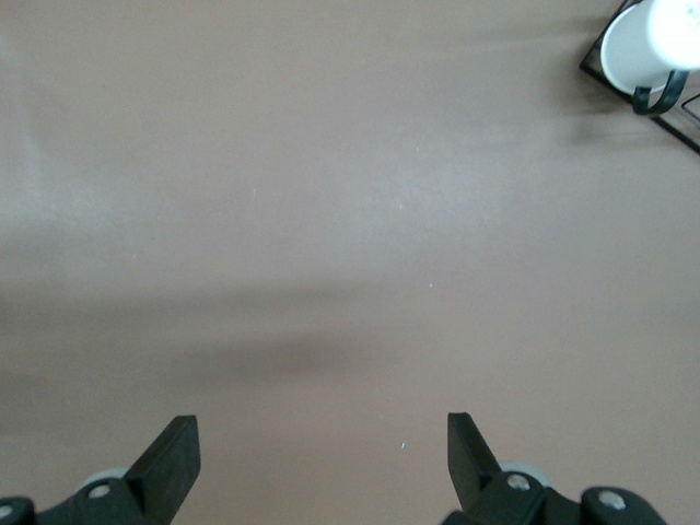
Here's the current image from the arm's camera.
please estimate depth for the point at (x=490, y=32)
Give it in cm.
53.8 centimeters
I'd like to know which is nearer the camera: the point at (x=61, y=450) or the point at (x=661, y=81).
the point at (x=661, y=81)
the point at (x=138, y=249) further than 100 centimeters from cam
no
